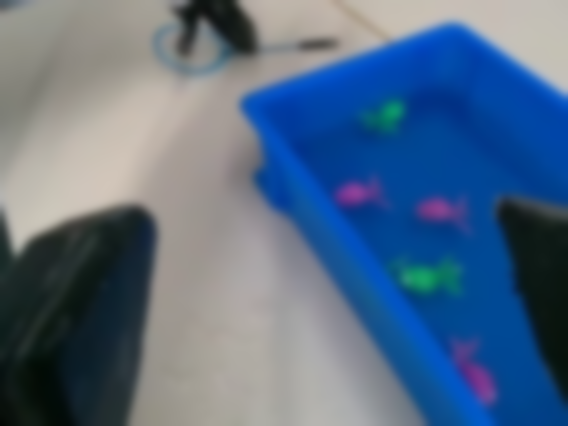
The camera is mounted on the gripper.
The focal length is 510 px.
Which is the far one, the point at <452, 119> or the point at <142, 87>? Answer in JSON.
{"answer": "point at <142, 87>"}
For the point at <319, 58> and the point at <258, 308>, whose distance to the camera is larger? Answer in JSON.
{"answer": "point at <319, 58>"}
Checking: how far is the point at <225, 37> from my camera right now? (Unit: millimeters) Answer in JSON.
{"answer_mm": 491}
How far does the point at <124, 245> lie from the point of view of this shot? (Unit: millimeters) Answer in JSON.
{"answer_mm": 79}
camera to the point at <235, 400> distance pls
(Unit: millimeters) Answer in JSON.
{"answer_mm": 303}
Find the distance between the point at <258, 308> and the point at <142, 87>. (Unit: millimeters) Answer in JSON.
{"answer_mm": 274}
